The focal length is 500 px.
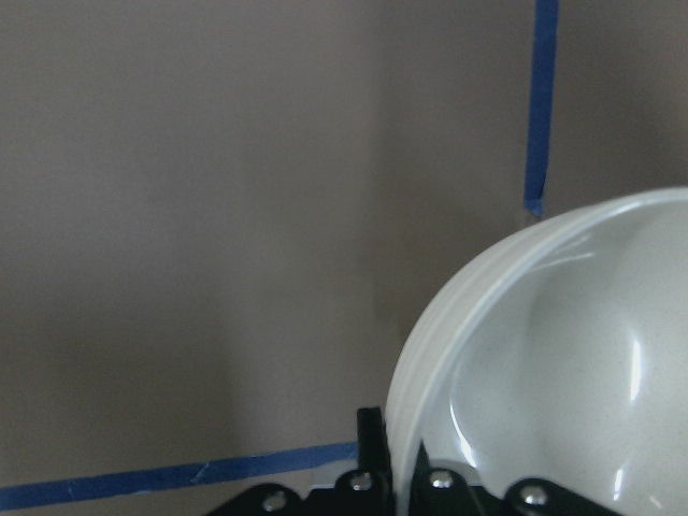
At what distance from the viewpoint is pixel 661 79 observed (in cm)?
20.3

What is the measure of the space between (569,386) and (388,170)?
11.1cm

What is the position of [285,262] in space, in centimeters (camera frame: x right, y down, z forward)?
(-2.3, 0.1, 18.8)

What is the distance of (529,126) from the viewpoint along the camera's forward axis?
196 mm

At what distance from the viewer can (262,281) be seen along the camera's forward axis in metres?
0.19

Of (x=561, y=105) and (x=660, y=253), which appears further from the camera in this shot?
(x=561, y=105)

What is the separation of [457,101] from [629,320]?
0.11m

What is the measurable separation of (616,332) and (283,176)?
14.0cm

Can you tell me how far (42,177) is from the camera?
0.548 feet

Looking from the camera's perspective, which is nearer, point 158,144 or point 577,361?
point 158,144

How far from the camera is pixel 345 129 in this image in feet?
0.60

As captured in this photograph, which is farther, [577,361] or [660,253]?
[577,361]

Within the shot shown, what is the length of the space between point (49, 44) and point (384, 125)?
11.4cm

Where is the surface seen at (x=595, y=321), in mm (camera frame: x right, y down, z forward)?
(96, 24, 193)

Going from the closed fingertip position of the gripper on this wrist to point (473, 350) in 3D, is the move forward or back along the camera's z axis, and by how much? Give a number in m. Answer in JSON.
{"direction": "forward", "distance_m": 0.031}

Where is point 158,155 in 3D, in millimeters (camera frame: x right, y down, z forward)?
(-65, -36, 172)

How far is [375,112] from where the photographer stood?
0.18m

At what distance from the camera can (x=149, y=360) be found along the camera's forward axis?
0.609 feet

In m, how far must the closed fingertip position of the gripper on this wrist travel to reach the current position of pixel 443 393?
0.04

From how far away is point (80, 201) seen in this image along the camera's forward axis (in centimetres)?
17.1

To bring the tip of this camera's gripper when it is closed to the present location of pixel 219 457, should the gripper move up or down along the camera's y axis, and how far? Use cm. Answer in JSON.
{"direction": "down", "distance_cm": 2.1}

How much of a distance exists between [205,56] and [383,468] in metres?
0.14

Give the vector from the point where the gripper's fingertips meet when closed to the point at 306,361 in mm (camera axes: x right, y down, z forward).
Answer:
(-28, -17, 37)

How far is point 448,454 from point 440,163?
11.2 centimetres

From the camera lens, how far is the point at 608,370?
0.641ft
